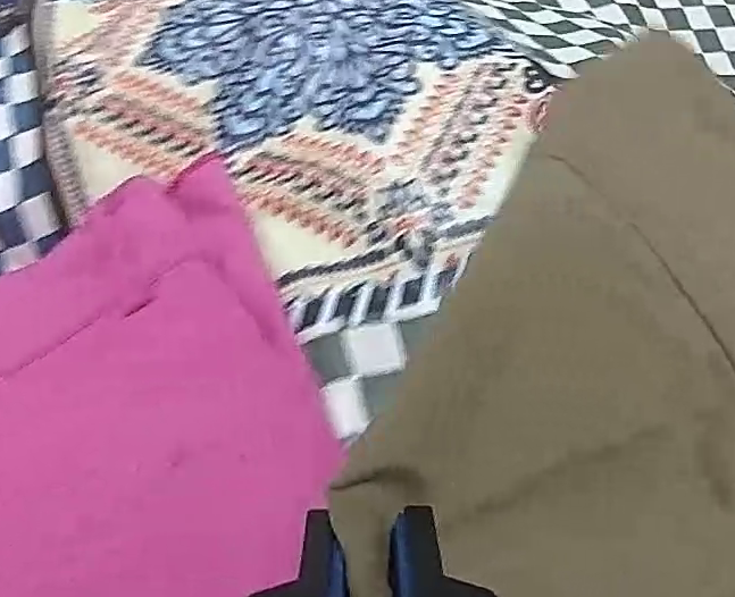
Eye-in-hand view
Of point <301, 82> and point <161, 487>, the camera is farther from point <301, 82>.
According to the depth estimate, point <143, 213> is 213 mm from the camera.
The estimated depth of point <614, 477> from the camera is 137 mm.
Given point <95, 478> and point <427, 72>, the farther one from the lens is point <427, 72>.
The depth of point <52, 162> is 238 mm.
